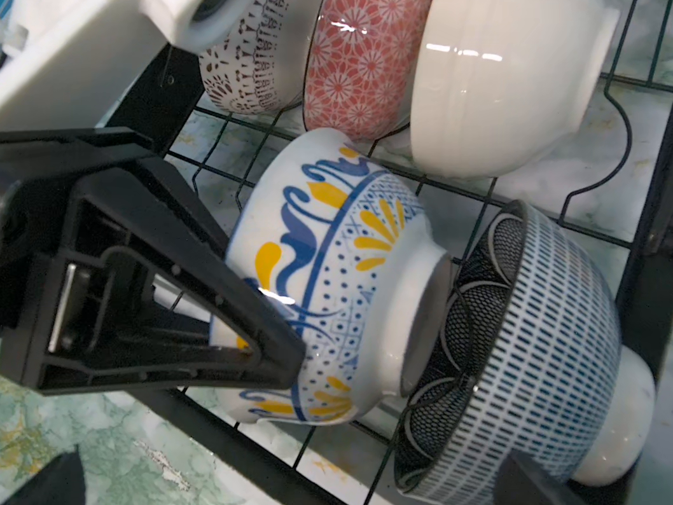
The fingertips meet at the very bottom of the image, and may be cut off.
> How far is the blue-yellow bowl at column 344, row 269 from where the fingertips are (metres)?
Approx. 0.062 metres.
